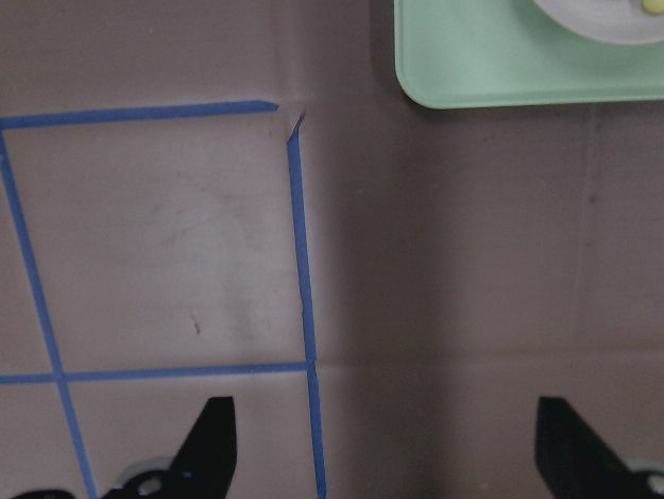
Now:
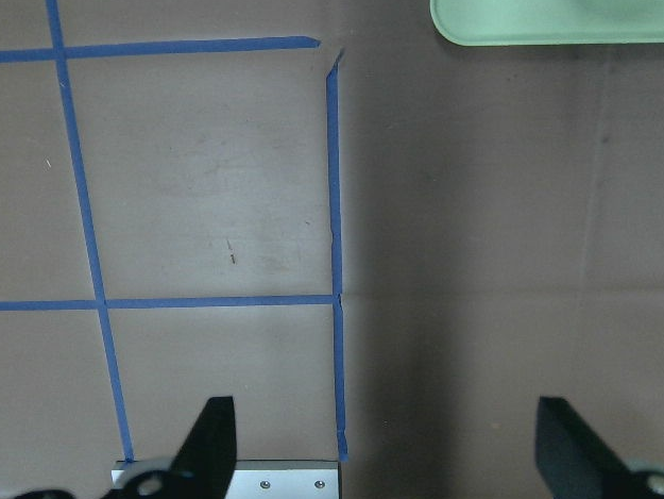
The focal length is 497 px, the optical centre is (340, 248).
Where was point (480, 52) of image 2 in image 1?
[454, 111]
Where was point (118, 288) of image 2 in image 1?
[76, 361]
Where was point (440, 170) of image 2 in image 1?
[414, 235]
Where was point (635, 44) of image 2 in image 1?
[623, 98]
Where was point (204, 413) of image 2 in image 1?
on the gripper
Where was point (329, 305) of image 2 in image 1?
[303, 373]
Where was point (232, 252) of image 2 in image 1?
[195, 322]
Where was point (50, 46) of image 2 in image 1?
out of view
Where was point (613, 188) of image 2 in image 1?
[600, 249]
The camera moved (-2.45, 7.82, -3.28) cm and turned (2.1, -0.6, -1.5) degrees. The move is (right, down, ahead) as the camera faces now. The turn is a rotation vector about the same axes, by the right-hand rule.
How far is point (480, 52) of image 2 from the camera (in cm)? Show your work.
Match in image 1: (454, 111)
Lens distortion: small
With the camera's turn undone = (454, 111) rotated by (-2.1, 0.6, 1.5) degrees = (462, 133)
Parallax in y = 133 - 52 = 81 px
Pixels from centre = 133 - 248 = -115 px
Depth = (focal length * move down - pixels from centre * move ahead) / parallax = (497 * 7.82 - (-115) * (-3.28)) / 81 = (3886.54 - 377.2) / 81 = 3509.34 / 81 = 43.3 cm
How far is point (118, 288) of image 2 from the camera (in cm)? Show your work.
Match in image 1: (76, 361)
Lens distortion: small
With the camera's turn undone = (76, 361) rotated by (-2.1, 0.6, 1.5) degrees = (77, 373)
Parallax in y = 373 - 288 = 85 px
Pixels from centre = 373 - 248 = 125 px
Depth = (focal length * move down - pixels from centre * move ahead) / parallax = (497 * 7.82 - 125 * (-3.28)) / 85 = (3886.54 - (-410)) / 85 = 4296.54 / 85 = 50.5 cm
